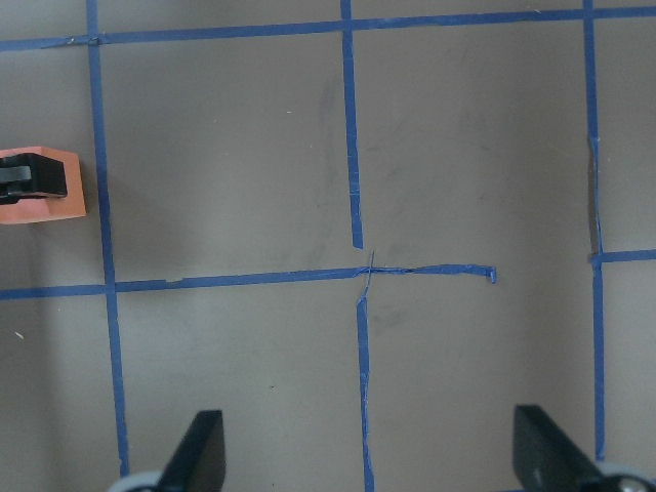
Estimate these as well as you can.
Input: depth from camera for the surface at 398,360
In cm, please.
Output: 47.6 cm
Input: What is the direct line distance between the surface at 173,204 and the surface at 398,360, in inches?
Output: 10.6 in
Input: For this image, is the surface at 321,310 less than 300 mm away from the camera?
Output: no
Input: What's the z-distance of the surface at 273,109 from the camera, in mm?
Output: 459 mm
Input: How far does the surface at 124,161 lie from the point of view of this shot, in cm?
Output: 46.0 cm
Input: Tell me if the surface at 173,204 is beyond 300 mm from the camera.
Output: yes
